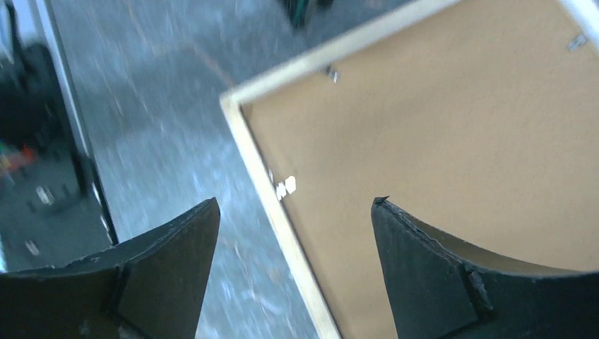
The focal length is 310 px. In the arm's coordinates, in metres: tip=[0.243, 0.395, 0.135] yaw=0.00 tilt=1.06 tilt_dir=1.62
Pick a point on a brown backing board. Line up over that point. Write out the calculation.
Brown backing board: at (452, 125)
Going straight down, the gripper lands at: (308, 212)
Offset right in the picture ≈ 0.131 m
Offset up in the picture ≈ 0.078 m
Picture right, in the arm's axes = (cos(yaw), sin(yaw)) = (cos(0.00), sin(0.00)) = (1.000, 0.000)
Picture up, in the arm's axes = (-sin(yaw), cos(yaw)) = (0.000, 1.000)
Move = offset right × picture right + offset up × picture up = 0.131 × (1.000, 0.000) + 0.078 × (0.000, 1.000) = (0.131, 0.078) m
Target = tip + move = (0.243, 0.395) + (0.131, 0.078) = (0.374, 0.473) m
Distance to move = √(0.131² + 0.078²) = 0.152 m
Already lined up (within 0.02 m)? 0.152 ≥ 0.02, so no
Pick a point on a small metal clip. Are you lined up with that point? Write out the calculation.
Small metal clip: at (579, 42)
Going straight down, the gripper lands at: (308, 212)
Offset right in the picture ≈ 0.245 m
Offset up in the picture ≈ 0.151 m
Picture right, in the arm's axes = (cos(yaw), sin(yaw)) = (cos(0.00), sin(0.00)) = (1.000, 0.000)
Picture up, in the arm's axes = (-sin(yaw), cos(yaw)) = (0.000, 1.000)
Move = offset right × picture right + offset up × picture up = 0.245 × (1.000, 0.000) + 0.151 × (0.000, 1.000) = (0.245, 0.151) m
Target = tip + move = (0.243, 0.395) + (0.245, 0.151) = (0.488, 0.546) m
Distance to move = √(0.245² + 0.151²) = 0.288 m
Lined up (within 0.02 m)? 0.288 ≥ 0.02, so no
